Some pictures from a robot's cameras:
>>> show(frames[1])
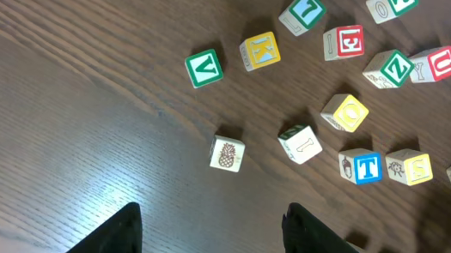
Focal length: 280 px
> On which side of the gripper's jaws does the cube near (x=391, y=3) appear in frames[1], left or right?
Right.
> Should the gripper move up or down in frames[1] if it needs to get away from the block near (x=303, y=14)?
Down.
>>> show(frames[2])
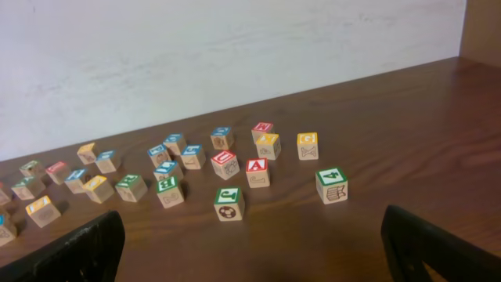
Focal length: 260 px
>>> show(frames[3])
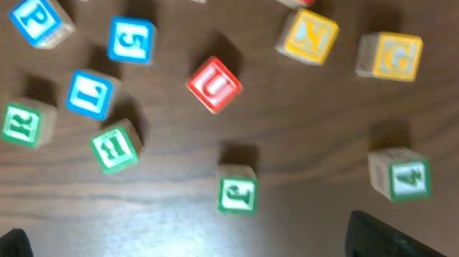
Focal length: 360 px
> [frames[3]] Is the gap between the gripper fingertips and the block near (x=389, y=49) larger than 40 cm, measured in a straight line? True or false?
False.
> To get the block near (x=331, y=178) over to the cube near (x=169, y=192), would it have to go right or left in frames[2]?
Left.
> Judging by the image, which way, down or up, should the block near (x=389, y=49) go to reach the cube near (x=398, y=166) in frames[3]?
Down.
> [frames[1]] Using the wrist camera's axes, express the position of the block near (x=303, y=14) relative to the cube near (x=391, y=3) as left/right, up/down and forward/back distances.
9.4 cm left / 1.5 cm down / 0.8 cm back.
